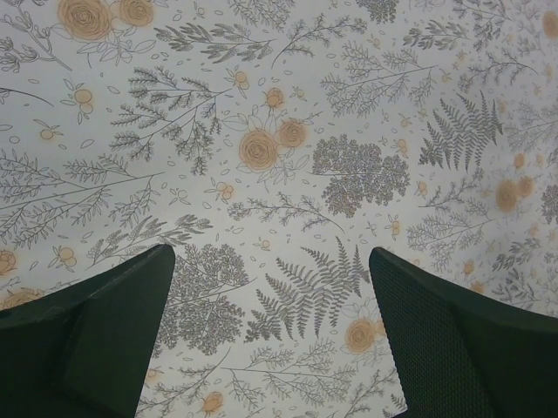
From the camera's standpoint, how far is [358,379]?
15.32 inches

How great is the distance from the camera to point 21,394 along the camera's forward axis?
64 millimetres

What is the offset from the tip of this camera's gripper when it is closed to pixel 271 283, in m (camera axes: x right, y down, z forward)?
(0.001, 0.054, 0.197)

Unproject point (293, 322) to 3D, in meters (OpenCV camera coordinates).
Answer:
(0.022, 0.115, 0.356)

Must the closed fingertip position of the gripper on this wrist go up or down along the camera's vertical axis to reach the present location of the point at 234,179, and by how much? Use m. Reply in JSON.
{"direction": "up", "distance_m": 0.049}

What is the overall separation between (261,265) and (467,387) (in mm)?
274

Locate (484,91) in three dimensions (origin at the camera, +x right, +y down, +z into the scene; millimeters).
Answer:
(281, -159, 447)

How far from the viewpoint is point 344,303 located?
37.9cm

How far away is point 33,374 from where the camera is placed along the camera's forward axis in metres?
0.06

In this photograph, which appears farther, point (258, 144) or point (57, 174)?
point (258, 144)

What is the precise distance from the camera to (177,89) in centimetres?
30.6

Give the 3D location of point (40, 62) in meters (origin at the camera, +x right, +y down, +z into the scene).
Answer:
(-0.184, -0.119, 0.268)

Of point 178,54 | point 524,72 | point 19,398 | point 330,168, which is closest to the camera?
point 19,398

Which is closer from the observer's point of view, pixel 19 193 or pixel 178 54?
pixel 19 193

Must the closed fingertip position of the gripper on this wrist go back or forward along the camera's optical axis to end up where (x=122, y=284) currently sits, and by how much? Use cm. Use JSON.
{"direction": "back", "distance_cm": 4.8}

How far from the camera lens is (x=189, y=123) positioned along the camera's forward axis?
311 mm

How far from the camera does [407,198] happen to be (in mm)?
406

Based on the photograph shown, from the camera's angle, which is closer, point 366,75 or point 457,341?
point 457,341

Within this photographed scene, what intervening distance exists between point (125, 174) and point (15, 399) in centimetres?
25.2

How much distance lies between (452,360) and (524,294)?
0.53 meters

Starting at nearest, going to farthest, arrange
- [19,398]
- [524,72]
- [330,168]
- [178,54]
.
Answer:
[19,398] → [178,54] → [330,168] → [524,72]

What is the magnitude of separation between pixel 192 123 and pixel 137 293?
0.754 feet

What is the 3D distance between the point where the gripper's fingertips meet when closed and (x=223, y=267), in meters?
0.19

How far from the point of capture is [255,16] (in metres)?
0.33

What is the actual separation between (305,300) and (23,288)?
0.830 feet

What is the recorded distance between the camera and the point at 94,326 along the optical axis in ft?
0.28

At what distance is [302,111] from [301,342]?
24.2cm
